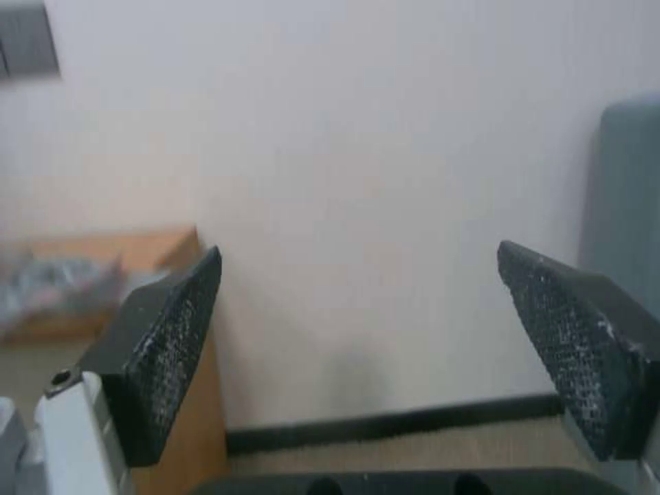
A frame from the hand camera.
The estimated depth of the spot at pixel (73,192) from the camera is 67.6 centimeters.
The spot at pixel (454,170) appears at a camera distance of 73.1 centimeters.
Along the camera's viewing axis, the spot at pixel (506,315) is 82.1 centimeters out.
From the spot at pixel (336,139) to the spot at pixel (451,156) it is 25.4 centimeters.
